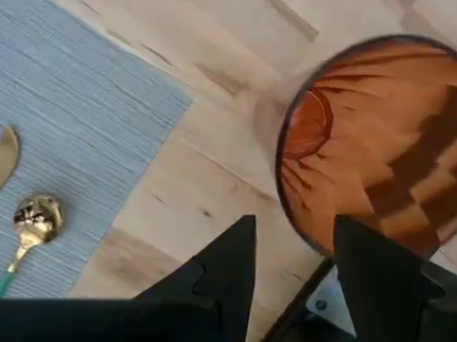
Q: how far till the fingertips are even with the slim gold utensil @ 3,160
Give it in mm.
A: Something like 141 mm.
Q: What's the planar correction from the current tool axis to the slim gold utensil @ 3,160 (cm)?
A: It's 20.0 cm left and 2.7 cm down.
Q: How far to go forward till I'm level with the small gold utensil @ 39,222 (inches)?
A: Around 4.9 in forward.
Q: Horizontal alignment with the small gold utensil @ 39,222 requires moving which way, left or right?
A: My answer: left.
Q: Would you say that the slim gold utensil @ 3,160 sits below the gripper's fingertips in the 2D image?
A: No.
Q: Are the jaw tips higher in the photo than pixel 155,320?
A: Yes.
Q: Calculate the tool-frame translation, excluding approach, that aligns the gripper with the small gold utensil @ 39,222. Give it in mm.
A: Shift 174 mm left and 70 mm down.
